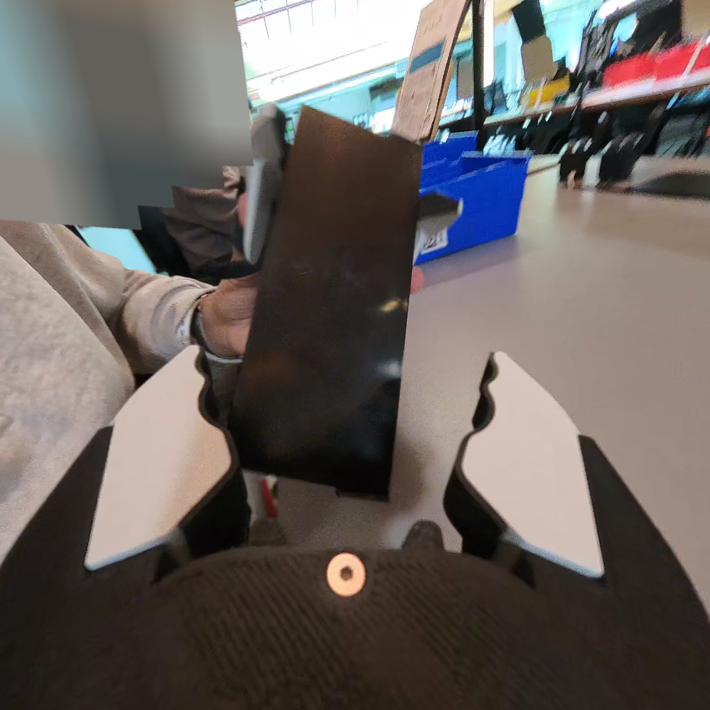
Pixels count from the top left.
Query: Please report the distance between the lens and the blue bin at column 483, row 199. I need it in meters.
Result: 0.445
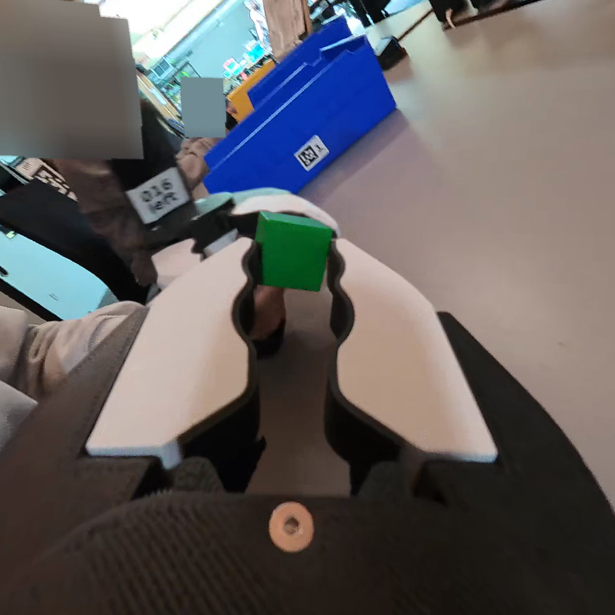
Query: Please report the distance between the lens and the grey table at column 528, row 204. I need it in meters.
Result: 0.243
